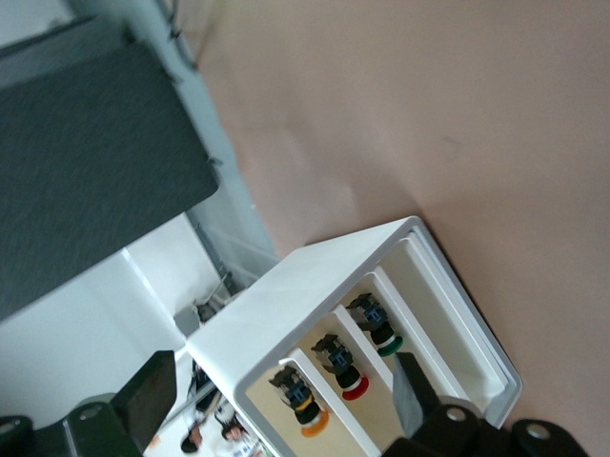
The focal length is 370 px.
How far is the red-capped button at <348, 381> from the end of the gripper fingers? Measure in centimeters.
approx. 31.9 cm
